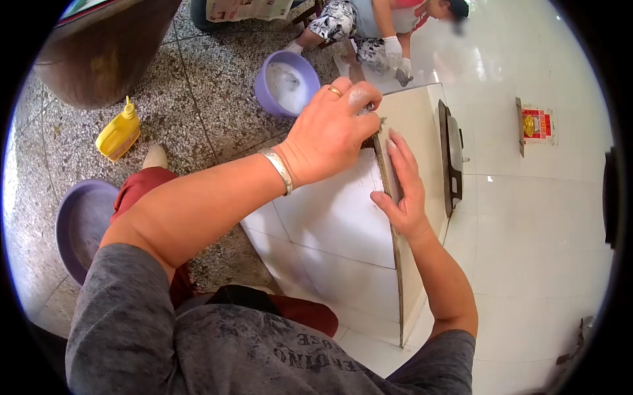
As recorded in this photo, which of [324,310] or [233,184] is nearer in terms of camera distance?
[233,184]

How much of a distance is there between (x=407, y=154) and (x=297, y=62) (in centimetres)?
85.0

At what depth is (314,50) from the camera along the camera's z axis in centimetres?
108.1

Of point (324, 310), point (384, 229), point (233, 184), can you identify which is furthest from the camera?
point (324, 310)

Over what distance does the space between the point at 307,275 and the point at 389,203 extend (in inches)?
18.46

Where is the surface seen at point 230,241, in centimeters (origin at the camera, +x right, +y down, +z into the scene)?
(-33.0, 17.7, 77.3)

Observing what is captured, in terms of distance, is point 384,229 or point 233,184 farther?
point 384,229

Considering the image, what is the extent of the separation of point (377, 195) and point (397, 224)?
0.185ft

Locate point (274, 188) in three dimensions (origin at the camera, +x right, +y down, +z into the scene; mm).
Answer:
(-40, -11, 219)

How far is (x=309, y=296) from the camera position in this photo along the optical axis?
0.733 m

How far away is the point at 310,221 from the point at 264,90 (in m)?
0.596

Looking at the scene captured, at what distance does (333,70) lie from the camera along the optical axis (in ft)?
4.062

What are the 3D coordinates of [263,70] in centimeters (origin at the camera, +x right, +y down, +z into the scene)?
(-19.3, -51.9, 68.9)

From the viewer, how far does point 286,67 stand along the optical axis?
0.846 metres

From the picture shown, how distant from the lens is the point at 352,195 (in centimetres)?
34.4

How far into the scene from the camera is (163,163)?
52.6cm

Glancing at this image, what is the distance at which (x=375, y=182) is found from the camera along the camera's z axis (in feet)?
0.986

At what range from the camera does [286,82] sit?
0.878 m

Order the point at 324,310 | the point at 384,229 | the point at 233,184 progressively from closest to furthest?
the point at 233,184 → the point at 384,229 → the point at 324,310

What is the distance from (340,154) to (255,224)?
1.830 ft

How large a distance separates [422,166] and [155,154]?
90.9 cm

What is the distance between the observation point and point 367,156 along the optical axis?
0.284 meters
